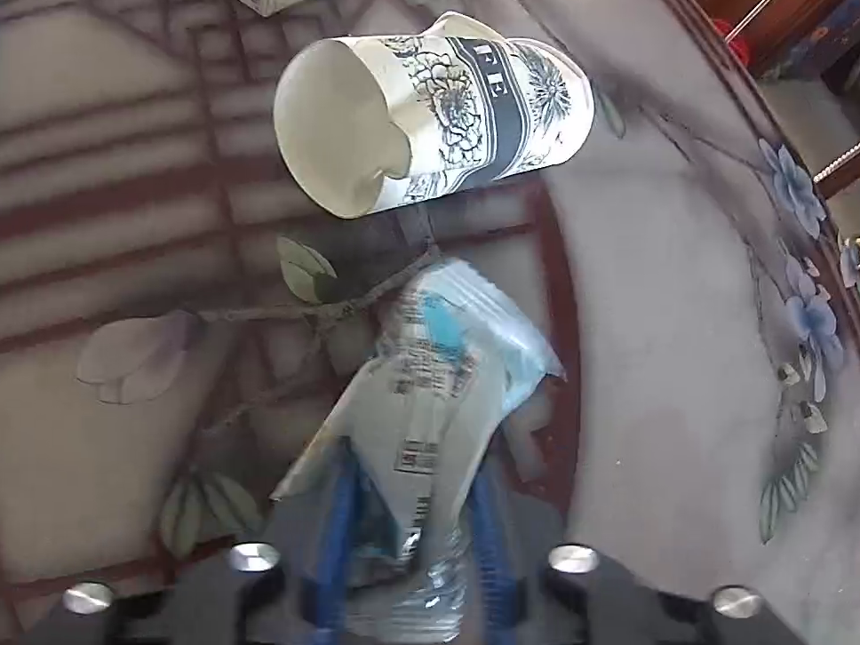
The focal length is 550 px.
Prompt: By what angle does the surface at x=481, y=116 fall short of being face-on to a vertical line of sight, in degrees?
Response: 34

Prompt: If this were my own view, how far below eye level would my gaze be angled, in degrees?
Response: 62

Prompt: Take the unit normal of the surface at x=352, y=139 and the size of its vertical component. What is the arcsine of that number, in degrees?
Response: 14

